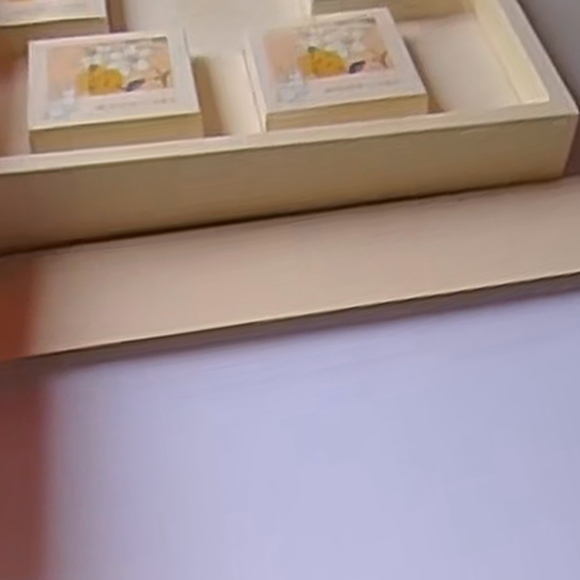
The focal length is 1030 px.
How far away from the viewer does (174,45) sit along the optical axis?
560mm

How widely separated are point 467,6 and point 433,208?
0.157 metres

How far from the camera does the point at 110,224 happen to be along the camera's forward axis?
52.6cm

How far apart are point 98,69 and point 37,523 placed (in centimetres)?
24.0

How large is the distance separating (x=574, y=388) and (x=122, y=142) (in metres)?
0.249

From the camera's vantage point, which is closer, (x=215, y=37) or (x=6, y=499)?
(x=6, y=499)

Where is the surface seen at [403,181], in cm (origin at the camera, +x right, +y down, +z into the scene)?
(6.1, -5.8, 54.4)

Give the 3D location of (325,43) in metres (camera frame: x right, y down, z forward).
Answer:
(0.020, -0.136, 0.559)

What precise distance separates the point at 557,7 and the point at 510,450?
33.6cm

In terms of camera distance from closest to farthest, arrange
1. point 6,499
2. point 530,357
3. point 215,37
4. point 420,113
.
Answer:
point 6,499, point 530,357, point 420,113, point 215,37

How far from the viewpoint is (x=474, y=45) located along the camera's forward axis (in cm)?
61.4

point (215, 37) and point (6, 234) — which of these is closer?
point (6, 234)

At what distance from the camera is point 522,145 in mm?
540

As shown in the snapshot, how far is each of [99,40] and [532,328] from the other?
279 mm

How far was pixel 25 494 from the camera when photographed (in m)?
0.431

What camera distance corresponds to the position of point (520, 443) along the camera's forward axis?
46.0cm

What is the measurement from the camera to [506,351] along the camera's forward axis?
1.595 ft

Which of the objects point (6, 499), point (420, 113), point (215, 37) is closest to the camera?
point (6, 499)

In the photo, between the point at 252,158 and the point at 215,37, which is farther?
the point at 215,37

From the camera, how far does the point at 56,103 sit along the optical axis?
0.517 metres

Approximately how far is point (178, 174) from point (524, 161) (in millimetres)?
185

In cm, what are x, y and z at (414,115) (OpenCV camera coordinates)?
(6.5, -9.2, 53.2)

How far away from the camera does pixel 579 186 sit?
0.550 m
